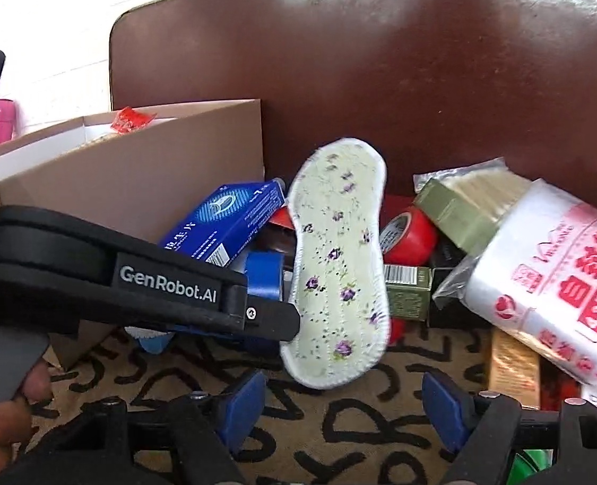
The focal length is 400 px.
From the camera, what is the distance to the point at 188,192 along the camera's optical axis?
0.954ft

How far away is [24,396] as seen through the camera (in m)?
0.112

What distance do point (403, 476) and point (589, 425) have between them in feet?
0.316

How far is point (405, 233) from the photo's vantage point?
0.739 ft

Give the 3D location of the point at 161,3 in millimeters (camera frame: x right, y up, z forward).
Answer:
(-162, 272, 372)

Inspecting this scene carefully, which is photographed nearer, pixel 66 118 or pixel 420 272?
pixel 420 272

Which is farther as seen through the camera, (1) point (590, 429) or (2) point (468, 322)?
(2) point (468, 322)

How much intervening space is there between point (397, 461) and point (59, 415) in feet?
0.574

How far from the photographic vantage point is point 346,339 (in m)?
0.172

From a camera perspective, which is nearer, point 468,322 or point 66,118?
point 468,322

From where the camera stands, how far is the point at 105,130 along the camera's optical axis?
462 mm

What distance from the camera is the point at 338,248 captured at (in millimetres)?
205

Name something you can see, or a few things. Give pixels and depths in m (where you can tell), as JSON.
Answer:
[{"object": "white printed bag", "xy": [580, 287], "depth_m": 0.140}, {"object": "dark brown backboard", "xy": [442, 86], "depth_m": 0.292}, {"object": "tape roll", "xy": [264, 271], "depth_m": 0.207}, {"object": "green disc", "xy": [526, 467]}]

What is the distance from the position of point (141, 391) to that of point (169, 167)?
0.152m

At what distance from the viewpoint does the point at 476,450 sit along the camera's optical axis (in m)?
0.063

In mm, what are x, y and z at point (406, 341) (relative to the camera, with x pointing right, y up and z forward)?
(63, -57, 219)

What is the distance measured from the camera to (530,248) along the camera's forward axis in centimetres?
16.6

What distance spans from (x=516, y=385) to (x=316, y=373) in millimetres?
89
